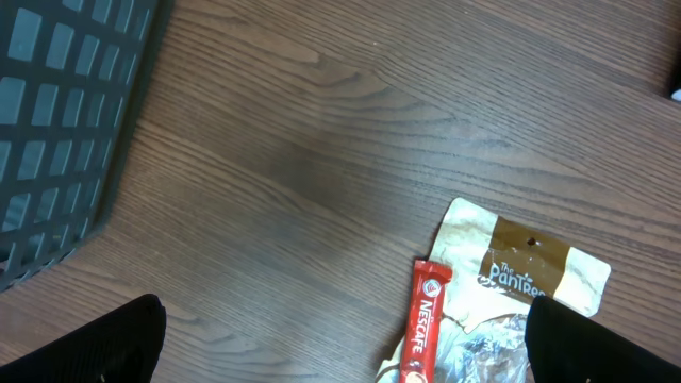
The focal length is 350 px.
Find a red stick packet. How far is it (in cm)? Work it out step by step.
Position in the image: (431, 272)
Edge pixels: (408, 321), (438, 325)
Span in the image = sqrt((438 - 408)^2 + (325 - 321)^2) = 30 px
True span: about 2.6 cm
Distance from the camera = focal length * true span / span in the image = 350 * 2.6 / 30 = 30.3 cm
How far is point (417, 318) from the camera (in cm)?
30.6
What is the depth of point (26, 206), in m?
0.220
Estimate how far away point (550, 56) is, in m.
0.295
